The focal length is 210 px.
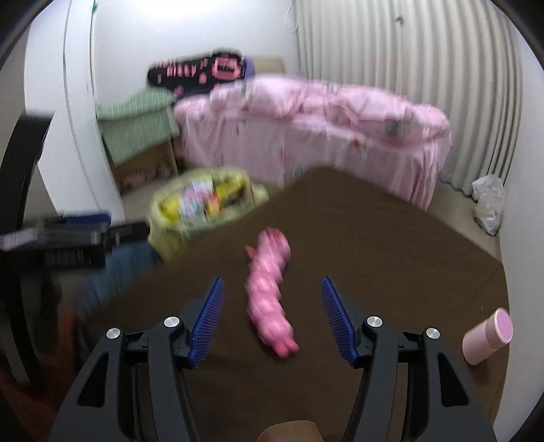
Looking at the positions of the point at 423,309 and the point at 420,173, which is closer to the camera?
the point at 423,309

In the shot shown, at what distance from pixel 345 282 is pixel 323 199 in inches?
7.16

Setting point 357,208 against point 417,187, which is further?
point 417,187

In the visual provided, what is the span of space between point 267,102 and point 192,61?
1577 millimetres

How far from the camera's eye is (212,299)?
9.4cm

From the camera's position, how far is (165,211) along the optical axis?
1.398 ft

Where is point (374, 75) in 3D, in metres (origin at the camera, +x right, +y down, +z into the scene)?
(1.105, -1.662, 1.642)

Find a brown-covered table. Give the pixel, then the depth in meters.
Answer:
[391,238], 0.311 meters

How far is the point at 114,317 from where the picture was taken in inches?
7.57

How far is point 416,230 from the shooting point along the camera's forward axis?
0.327m

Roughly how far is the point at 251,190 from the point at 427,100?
214.8cm

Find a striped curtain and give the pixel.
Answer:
[407,68]

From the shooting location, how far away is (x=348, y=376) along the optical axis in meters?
0.161

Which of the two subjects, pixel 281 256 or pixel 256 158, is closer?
pixel 281 256

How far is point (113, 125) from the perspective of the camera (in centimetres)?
109.6

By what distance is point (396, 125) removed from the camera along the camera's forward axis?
0.375 m

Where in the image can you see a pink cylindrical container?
[487,335]

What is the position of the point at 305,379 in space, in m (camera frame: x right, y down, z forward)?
(0.032, 0.144, 0.163)

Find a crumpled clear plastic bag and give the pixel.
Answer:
[489, 204]

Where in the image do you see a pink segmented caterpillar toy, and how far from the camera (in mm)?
(269, 292), 212 mm

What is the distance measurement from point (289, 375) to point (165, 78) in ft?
7.056

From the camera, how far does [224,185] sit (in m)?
0.485
